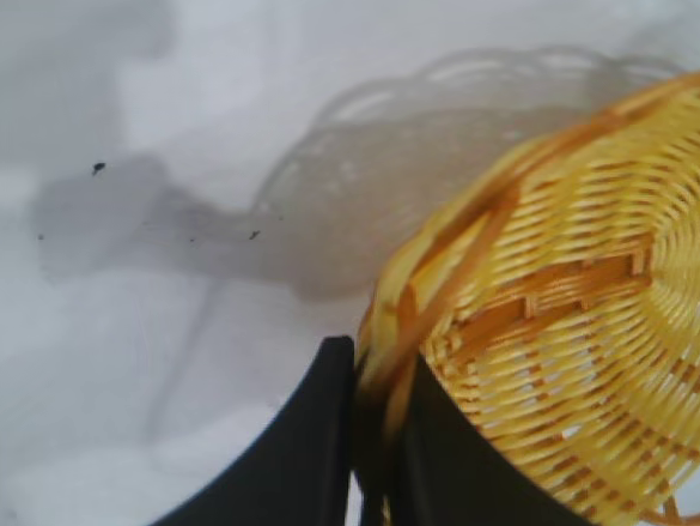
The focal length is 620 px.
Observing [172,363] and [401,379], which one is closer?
[401,379]

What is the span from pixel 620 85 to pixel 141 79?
14.0 centimetres

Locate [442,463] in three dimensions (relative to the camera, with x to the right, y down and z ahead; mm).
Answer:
(12, 25, 78)

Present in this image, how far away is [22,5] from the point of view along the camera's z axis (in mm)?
141

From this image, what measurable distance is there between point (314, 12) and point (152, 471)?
0.444 feet

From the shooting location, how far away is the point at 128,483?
18.1 cm

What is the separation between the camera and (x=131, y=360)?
0.171m

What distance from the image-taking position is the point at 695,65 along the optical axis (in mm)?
195

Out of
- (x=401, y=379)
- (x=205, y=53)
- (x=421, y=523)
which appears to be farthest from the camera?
(x=205, y=53)

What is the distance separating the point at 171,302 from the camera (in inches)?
6.70

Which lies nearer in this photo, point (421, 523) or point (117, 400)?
point (421, 523)

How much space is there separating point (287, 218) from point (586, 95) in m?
0.099

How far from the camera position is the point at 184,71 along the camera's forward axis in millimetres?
155

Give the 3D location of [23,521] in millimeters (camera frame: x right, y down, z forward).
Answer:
(-89, 70, 175)

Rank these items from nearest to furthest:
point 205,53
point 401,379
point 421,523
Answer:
point 421,523, point 401,379, point 205,53

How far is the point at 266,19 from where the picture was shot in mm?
157

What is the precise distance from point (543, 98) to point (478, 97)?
22mm

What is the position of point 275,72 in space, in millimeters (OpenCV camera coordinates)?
(-19, -50, 162)

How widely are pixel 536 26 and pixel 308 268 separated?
97mm

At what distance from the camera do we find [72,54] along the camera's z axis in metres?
0.147

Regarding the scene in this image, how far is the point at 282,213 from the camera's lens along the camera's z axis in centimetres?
17.1
